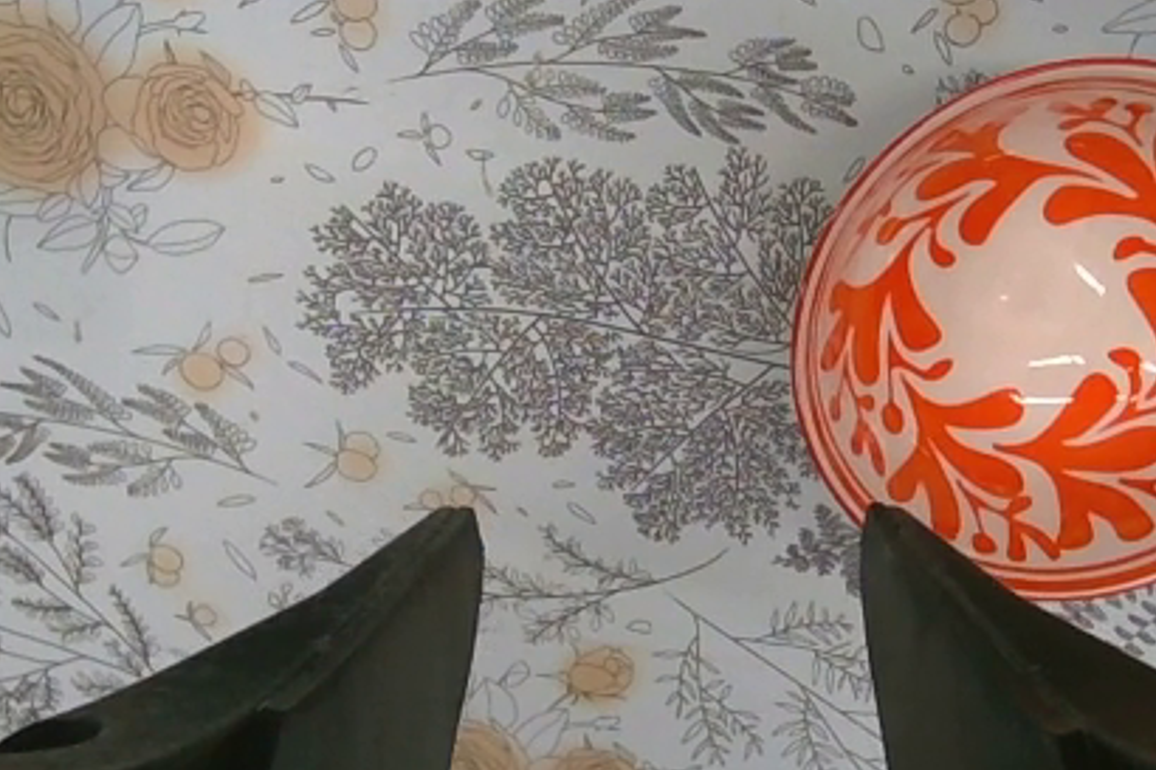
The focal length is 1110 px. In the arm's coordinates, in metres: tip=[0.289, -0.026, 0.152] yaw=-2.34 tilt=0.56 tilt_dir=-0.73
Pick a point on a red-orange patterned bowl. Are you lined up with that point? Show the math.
Red-orange patterned bowl: at (1081, 317)
Going straight down, the gripper lands at: (691, 290)
Gap right in the picture ≈ 0.093 m
Gap up in the picture ≈ -0.002 m
Picture right, in the arm's axes = (cos(yaw), sin(yaw)) = (cos(-2.34), sin(-2.34)) = (-0.696, -0.718)
Picture up, in the arm's axes = (-sin(yaw), cos(yaw)) = (0.718, -0.696)
Move = gap right × picture right + gap up × picture up = 0.093 × (-0.696, -0.718) + (-0.002) × (0.718, -0.696) = (-0.066, -0.065) m
Target = tip + move = (0.289, -0.026) + (-0.066, -0.065) = (0.223, -0.091) m
Distance to move = √((-0.066)² + (-0.065)²) = 0.093 m
Lined up (within 0.02 m)? 0.093 ≥ 0.02, so no
